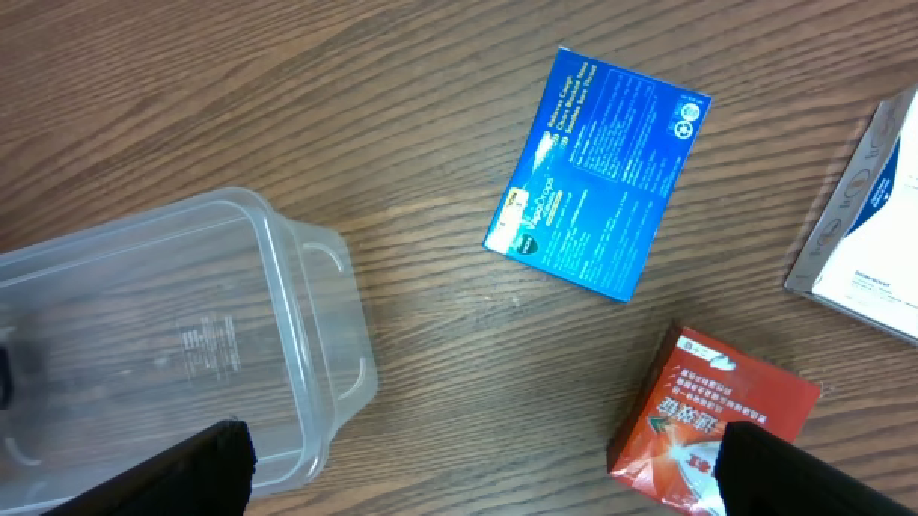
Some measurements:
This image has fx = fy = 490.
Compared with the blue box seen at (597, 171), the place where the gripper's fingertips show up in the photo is lower.
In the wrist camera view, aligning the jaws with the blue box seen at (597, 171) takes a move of 6 centimeters right and 1 centimeter up.
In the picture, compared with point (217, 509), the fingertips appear higher.
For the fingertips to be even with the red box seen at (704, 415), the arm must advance 12 centimeters.
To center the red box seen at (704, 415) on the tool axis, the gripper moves 11 centimeters right and 10 centimeters down.
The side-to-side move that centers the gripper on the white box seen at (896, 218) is 19 centimeters right.
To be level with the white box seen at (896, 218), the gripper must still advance 14 centimeters.
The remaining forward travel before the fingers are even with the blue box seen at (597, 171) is 18 centimeters.
